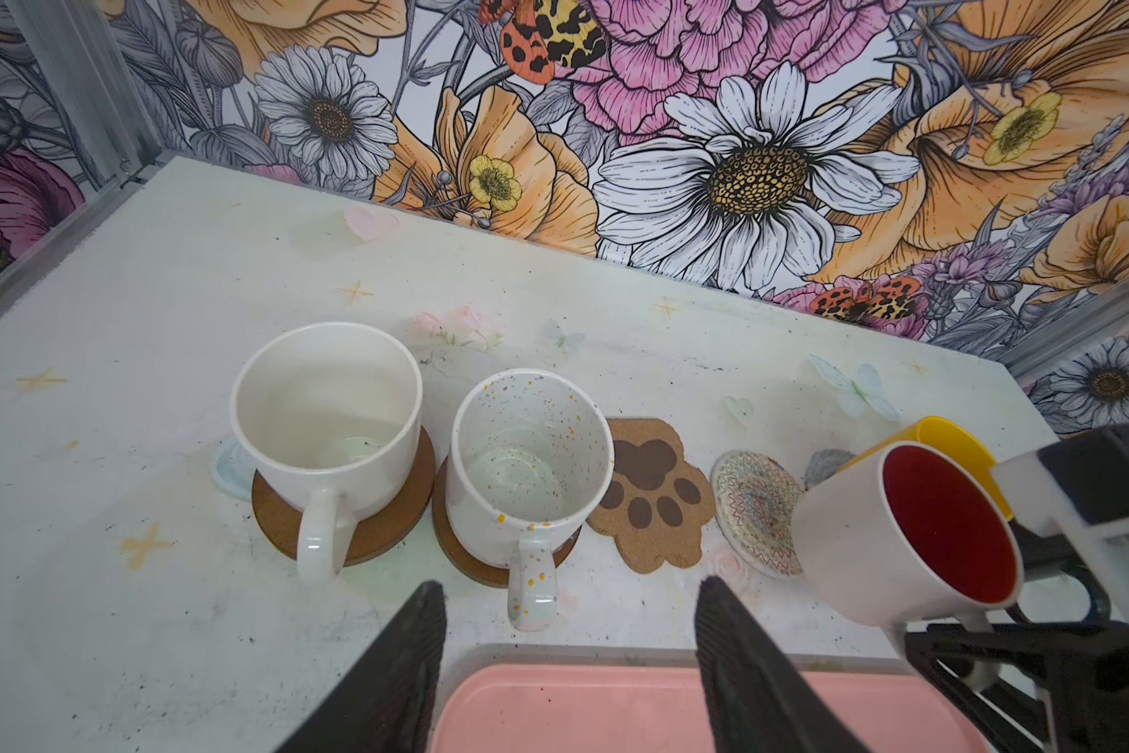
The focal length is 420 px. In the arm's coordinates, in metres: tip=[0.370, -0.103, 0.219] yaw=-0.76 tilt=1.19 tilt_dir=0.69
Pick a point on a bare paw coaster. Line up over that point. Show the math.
Bare paw coaster: at (651, 497)
Spot straight below the gripper: (471, 697)
Error right in the picture ≈ 0.126 m
Error up in the picture ≈ 0.123 m
Picture right, in the arm's axes = (cos(yaw), sin(yaw)) = (cos(-0.76), sin(-0.76)) = (0.725, -0.689)
Picture up, in the arm's axes = (-sin(yaw), cos(yaw)) = (0.689, 0.725)
Move = error right × picture right + error up × picture up = 0.126 × (0.725, -0.689) + 0.123 × (0.689, 0.725) = (0.176, 0.002) m
New position = tip + move = (0.370, -0.103) + (0.176, 0.002) = (0.546, -0.101) m
Distance to move = √(0.176² + 0.002²) = 0.176 m
Lined up already (within 0.02 m)? 0.176 ≥ 0.02, so no
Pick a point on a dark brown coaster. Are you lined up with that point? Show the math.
Dark brown coaster: at (369, 543)
Spot straight below the gripper: (471, 697)
Error right in the picture ≈ -0.073 m
Error up in the picture ≈ 0.071 m
Picture right, in the arm's axes = (cos(yaw), sin(yaw)) = (cos(-0.76), sin(-0.76)) = (0.725, -0.689)
Picture up, in the arm's axes = (-sin(yaw), cos(yaw)) = (0.689, 0.725)
Move = error right × picture right + error up × picture up = -0.073 × (0.725, -0.689) + 0.071 × (0.689, 0.725) = (-0.004, 0.102) m
New position = tip + move = (0.370, -0.103) + (-0.004, 0.102) = (0.366, -0.001) m
Distance to move = √((-0.004)² + 0.102²) = 0.102 m
Lined up (within 0.02 m)? 0.102 ≥ 0.02, so no
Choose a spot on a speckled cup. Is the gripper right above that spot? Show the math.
Speckled cup: at (527, 470)
Spot straight below the gripper: (471, 697)
Error right in the picture ≈ 0.020 m
Error up in the picture ≈ 0.124 m
Picture right, in the arm's axes = (cos(yaw), sin(yaw)) = (cos(-0.76), sin(-0.76)) = (0.725, -0.689)
Picture up, in the arm's axes = (-sin(yaw), cos(yaw)) = (0.689, 0.725)
Move = error right × picture right + error up × picture up = 0.020 × (0.725, -0.689) + 0.124 × (0.689, 0.725) = (0.100, 0.076) m
New position = tip + move = (0.370, -0.103) + (0.100, 0.076) = (0.470, -0.027) m
Distance to move = √(0.100² + 0.076²) = 0.126 m
Lined up (within 0.02 m)? 0.126 ≥ 0.02, so no
